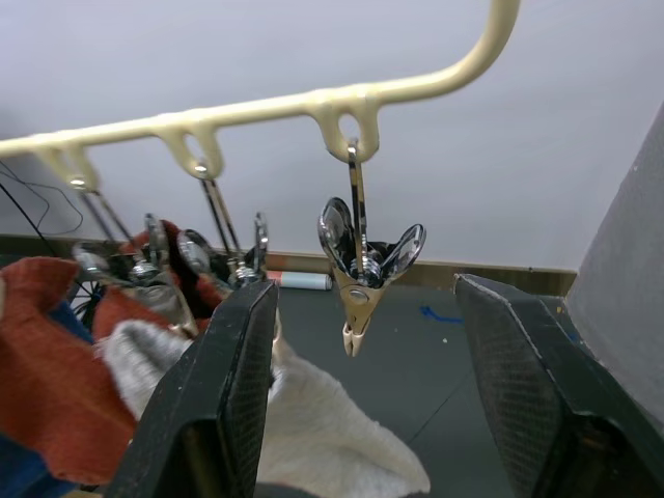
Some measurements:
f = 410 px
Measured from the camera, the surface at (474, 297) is 9.4 cm away.
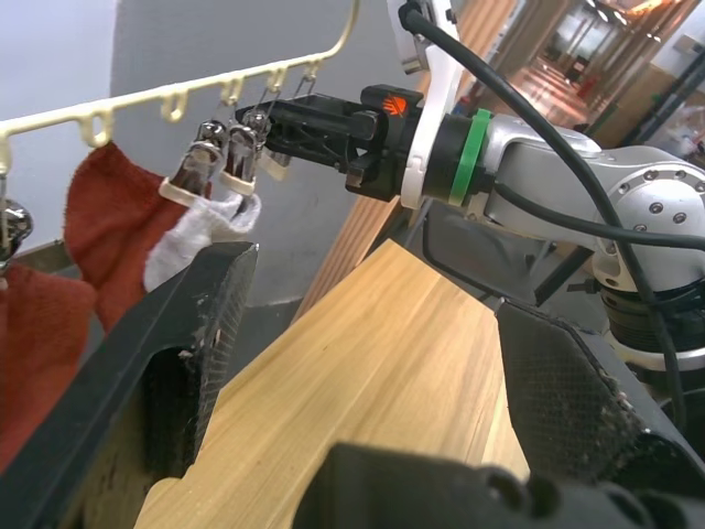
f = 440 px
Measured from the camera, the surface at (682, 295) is 21.6 cm away.
